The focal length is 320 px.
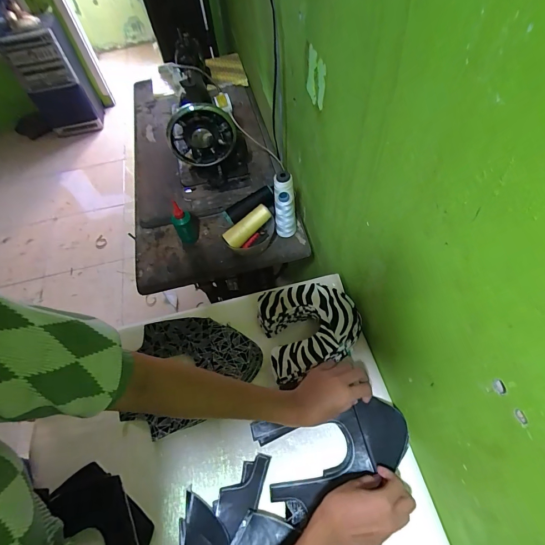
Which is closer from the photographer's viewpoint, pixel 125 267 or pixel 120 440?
pixel 120 440

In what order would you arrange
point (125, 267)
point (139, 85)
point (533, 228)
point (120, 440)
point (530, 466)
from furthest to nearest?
point (125, 267), point (139, 85), point (120, 440), point (530, 466), point (533, 228)

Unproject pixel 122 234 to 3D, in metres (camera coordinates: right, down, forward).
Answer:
(-0.805, -0.203, 1.722)

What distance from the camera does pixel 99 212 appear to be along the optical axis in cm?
180.6

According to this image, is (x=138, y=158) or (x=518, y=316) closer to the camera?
(x=518, y=316)

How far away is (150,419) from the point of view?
545 mm

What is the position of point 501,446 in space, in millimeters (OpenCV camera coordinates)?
(204, 155, 285)

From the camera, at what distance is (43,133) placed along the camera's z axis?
6.848 feet

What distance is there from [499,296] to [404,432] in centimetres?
31.9

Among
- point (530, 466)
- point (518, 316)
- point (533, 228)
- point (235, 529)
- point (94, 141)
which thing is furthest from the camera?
point (94, 141)

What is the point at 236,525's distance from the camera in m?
0.46

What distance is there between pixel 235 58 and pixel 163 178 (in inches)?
23.25

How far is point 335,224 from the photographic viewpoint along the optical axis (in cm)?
65.5

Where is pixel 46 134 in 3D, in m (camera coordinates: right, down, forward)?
(-1.486, -0.909, 2.110)

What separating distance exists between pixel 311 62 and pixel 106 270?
56.54 inches

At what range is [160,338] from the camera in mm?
592

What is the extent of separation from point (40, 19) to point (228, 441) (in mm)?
2201

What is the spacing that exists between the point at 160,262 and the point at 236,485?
17.91 inches

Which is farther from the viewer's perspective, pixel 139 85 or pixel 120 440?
pixel 139 85

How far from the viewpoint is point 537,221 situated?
198mm

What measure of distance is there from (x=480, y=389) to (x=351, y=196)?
0.33m

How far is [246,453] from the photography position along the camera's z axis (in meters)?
0.51

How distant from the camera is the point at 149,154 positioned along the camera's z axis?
872mm
